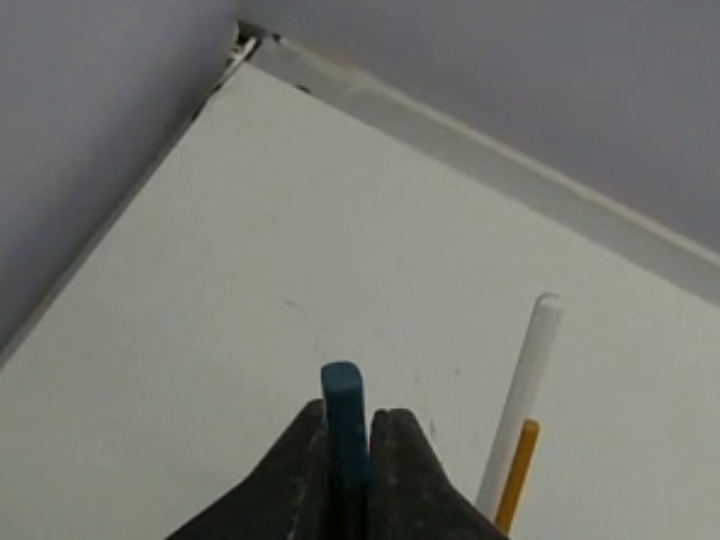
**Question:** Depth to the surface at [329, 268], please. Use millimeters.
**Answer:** About 472 mm

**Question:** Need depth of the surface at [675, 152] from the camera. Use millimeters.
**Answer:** About 480 mm

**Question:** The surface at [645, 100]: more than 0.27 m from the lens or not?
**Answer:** Yes

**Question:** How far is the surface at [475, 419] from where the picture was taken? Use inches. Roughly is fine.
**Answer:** About 17 in

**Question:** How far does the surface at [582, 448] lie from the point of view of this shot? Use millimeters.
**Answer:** About 442 mm

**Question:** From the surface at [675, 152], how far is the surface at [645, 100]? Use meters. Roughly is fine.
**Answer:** About 0.03 m

